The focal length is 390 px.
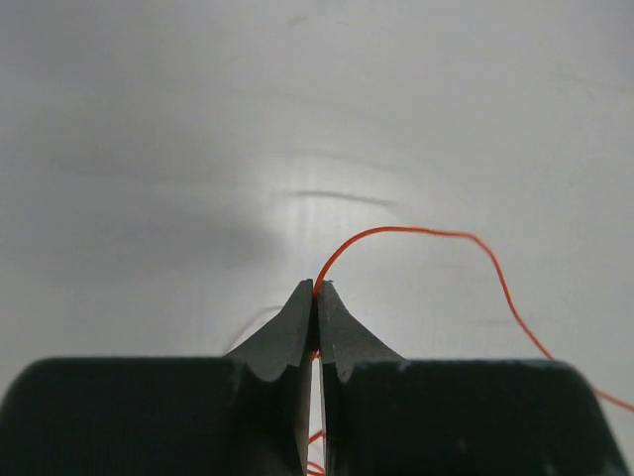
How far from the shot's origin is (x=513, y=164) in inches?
8.37

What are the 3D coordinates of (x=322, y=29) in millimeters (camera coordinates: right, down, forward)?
(2, -94, 169)

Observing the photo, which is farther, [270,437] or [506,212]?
[506,212]

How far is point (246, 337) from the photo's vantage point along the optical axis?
0.19 m

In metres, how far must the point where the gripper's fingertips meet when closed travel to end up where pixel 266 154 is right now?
0.07

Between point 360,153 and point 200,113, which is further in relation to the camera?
point 360,153

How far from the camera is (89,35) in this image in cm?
14.6

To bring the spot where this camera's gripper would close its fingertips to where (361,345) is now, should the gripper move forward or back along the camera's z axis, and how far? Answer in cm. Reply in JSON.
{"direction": "back", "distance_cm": 6.5}

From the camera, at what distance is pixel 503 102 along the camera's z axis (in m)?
0.20

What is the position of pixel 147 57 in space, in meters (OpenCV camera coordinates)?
(-0.068, -0.074, 0.153)

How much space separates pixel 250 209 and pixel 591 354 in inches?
10.12

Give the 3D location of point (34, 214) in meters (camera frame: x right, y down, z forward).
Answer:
(-0.115, -0.012, 0.154)

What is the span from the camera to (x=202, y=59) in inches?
6.24

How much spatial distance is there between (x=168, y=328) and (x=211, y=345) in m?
0.02

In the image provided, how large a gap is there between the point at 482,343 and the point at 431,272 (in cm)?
6.4

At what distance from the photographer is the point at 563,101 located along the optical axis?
212 mm

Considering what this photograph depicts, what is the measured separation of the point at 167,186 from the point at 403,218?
0.376 ft

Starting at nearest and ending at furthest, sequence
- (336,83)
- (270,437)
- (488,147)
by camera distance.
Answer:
(270,437)
(336,83)
(488,147)

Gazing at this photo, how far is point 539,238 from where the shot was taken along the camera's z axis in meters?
0.23

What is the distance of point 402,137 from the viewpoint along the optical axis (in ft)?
0.63

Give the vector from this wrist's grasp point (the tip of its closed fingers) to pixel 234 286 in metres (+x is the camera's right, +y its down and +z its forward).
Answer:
(-0.038, 0.003, 0.035)

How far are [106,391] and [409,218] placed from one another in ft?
0.60

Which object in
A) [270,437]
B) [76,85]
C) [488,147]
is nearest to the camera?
[270,437]

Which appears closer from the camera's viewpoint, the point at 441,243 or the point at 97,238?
the point at 97,238

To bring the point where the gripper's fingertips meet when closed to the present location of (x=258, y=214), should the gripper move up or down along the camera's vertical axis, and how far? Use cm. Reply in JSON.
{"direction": "up", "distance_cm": 3.1}

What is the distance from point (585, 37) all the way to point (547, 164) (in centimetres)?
6.8

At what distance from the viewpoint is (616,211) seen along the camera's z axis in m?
0.24
